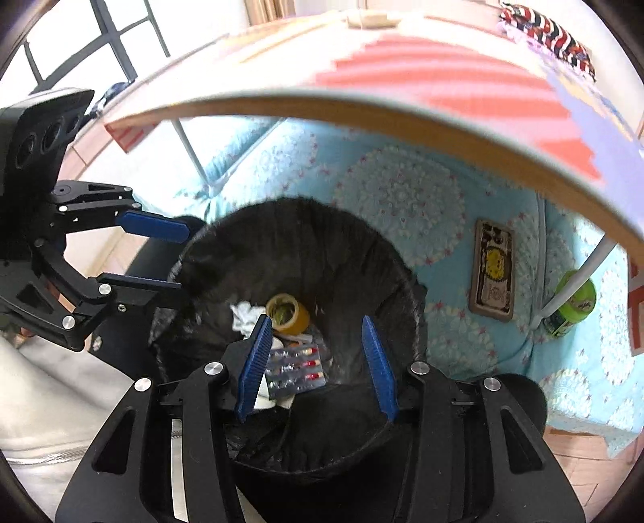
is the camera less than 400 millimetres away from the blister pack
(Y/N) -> Y
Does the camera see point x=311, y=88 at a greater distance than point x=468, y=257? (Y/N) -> N
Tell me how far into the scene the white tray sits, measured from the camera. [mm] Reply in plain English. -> I don't see a white tray.
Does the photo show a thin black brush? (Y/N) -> N
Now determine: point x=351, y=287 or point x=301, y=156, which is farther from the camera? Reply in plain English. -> Probably point x=301, y=156.
